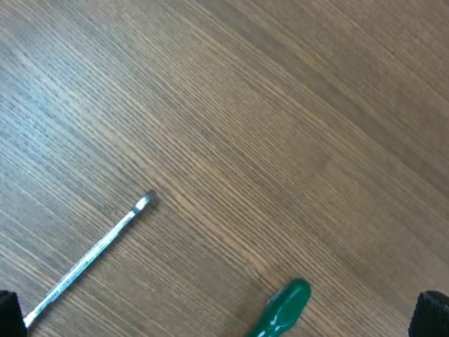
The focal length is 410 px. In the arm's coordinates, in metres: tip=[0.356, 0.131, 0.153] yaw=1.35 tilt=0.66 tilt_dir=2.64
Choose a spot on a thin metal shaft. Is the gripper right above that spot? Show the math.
Thin metal shaft: at (145, 202)
Where the gripper would land: (160, 265)
Gap right in the picture ≈ -0.011 m
Gap up in the picture ≈ 0.039 m
Picture right, in the arm's axes = (cos(yaw), sin(yaw)) = (cos(1.35), sin(1.35)) = (0.219, 0.976)
Picture up, in the arm's axes = (-sin(yaw), cos(yaw)) = (-0.976, 0.219)
Move = gap right × picture right + gap up × picture up = -0.011 × (0.219, 0.976) + 0.039 × (-0.976, 0.219) = (-0.040, -0.002) m
New position = tip + move = (0.356, 0.131) + (-0.040, -0.002) = (0.316, 0.129) m
Distance to move = √((-0.040)² + (-0.002)²) = 0.040 m
Lined up (within 0.02 m)? 0.040 ≥ 0.02, so no
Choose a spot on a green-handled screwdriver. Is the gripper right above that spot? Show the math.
Green-handled screwdriver: at (286, 304)
Where the gripper would land: (160, 265)
Gap right in the picture ≈ 0.078 m
Gap up in the picture ≈ -0.023 m
Picture right, in the arm's axes = (cos(yaw), sin(yaw)) = (cos(1.35), sin(1.35)) = (0.219, 0.976)
Picture up, in the arm's axes = (-sin(yaw), cos(yaw)) = (-0.976, 0.219)
Move = gap right × picture right + gap up × picture up = 0.078 × (0.219, 0.976) + (-0.023) × (-0.976, 0.219) = (0.040, 0.071) m
New position = tip + move = (0.356, 0.131) + (0.040, 0.071) = (0.396, 0.202) m
Distance to move = √(0.040² + 0.071²) = 0.081 m
Lined up (within 0.02 m)? 0.081 ≥ 0.02, so no
